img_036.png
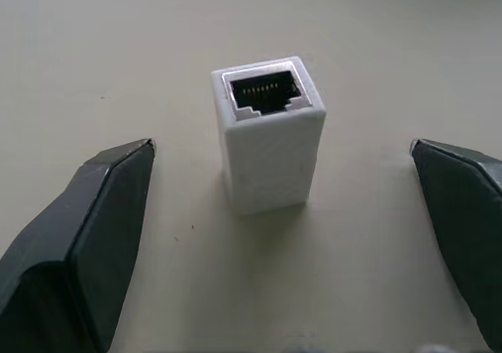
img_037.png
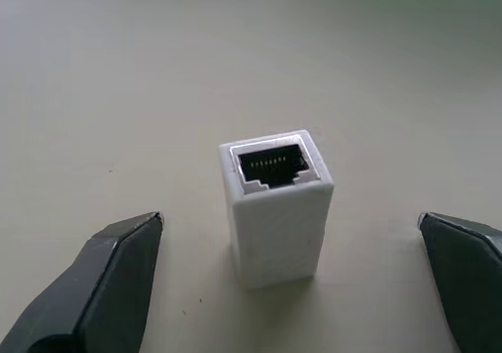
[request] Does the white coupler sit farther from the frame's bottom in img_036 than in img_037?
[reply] yes
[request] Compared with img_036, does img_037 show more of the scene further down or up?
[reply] up
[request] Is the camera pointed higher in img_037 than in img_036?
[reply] yes
